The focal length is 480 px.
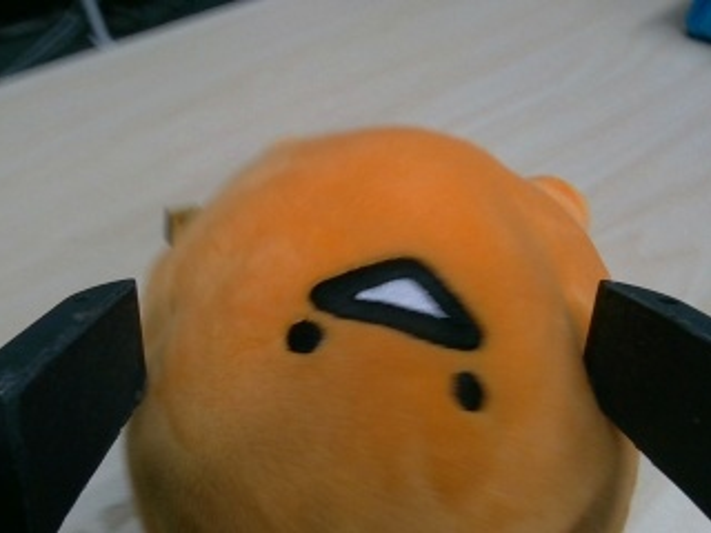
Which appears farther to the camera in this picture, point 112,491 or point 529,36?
point 529,36

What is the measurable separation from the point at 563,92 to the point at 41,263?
314 millimetres

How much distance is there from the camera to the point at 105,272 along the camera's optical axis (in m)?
0.21

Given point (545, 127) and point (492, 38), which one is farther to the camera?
point (492, 38)

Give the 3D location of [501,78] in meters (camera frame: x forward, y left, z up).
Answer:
(0.321, -0.094, 0.123)

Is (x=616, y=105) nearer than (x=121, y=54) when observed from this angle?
Yes

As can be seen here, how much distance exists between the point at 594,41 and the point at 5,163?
0.40 m

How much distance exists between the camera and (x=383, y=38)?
357 millimetres

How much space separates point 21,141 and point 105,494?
23.0 cm

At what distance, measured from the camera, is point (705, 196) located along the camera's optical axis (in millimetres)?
253

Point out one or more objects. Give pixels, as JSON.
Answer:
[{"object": "plush", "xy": [383, 334]}]

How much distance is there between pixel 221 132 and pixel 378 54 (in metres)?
0.13

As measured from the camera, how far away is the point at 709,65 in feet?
1.08

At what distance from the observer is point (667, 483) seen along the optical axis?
0.544 feet

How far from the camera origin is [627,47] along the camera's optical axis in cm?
34.6

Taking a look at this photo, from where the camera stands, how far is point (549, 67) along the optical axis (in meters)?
0.33

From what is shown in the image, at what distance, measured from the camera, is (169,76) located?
324mm

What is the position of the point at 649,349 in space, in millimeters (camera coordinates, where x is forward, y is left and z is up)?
(80, -47, -13)
